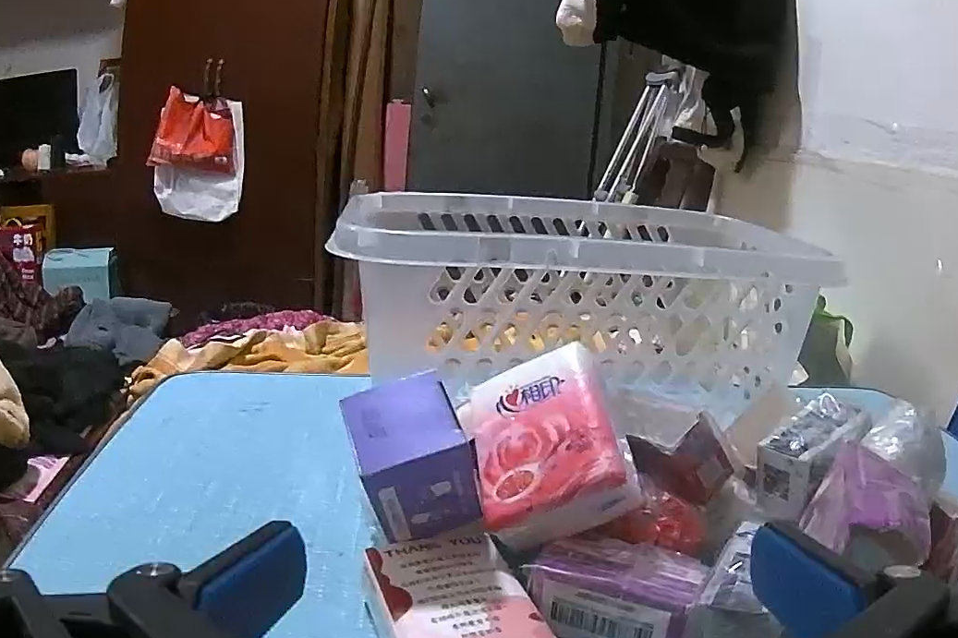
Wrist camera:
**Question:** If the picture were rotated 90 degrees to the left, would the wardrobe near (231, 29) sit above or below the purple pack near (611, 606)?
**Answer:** below

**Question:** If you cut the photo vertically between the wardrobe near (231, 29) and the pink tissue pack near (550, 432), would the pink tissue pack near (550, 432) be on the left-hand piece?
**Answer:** no

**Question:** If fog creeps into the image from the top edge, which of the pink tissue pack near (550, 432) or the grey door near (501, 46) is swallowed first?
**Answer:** the grey door

